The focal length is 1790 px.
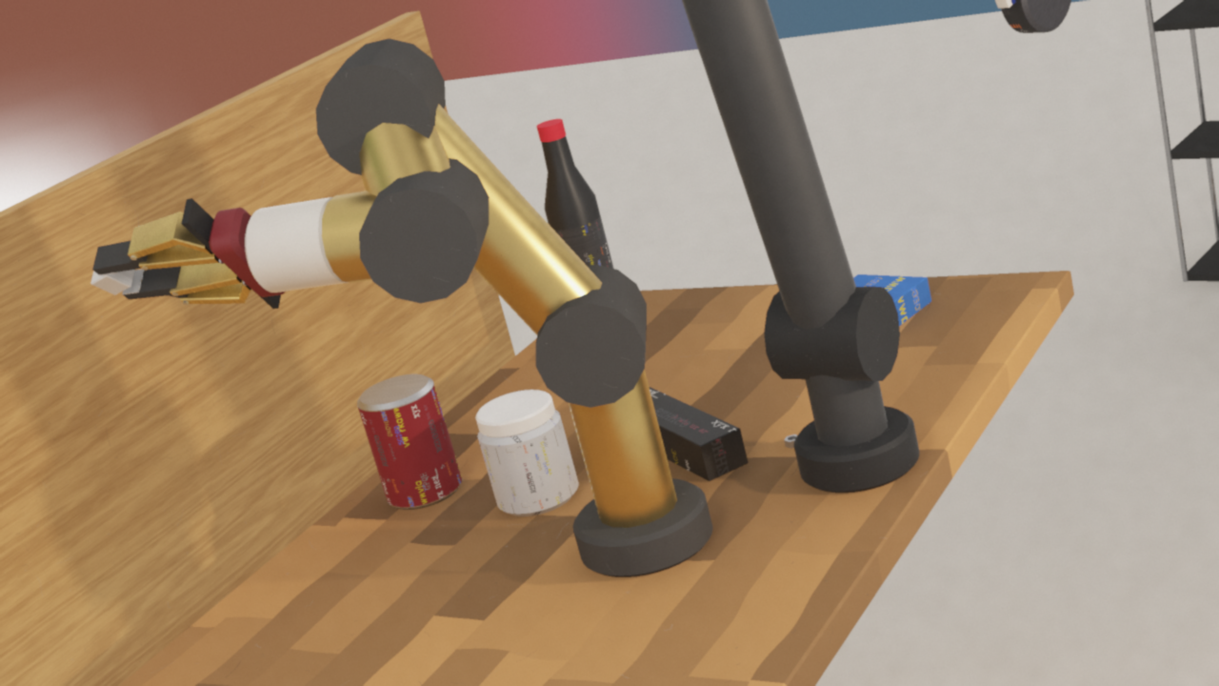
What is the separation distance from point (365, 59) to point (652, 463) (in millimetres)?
394

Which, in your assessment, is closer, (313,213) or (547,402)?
(313,213)

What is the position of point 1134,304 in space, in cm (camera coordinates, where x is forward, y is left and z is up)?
(361.1, -105.8, 7.8)

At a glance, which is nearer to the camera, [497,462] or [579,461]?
[497,462]

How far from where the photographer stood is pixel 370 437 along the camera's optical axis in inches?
65.63

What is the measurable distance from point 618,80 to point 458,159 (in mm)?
5426

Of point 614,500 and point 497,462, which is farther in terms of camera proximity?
point 497,462

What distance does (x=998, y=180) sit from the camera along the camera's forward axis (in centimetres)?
454.8

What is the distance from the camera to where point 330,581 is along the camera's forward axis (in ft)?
5.19

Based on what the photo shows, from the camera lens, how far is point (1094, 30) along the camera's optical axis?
572.2 cm

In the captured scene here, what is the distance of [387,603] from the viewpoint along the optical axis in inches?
59.68

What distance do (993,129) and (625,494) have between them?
12.301ft

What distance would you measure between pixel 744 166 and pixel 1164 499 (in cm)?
169.5

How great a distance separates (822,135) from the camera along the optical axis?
5.33 meters

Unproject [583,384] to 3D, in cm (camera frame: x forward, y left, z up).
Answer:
(140.0, 2.0, -3.2)

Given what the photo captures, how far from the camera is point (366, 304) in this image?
6.591 ft

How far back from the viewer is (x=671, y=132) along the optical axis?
5796mm
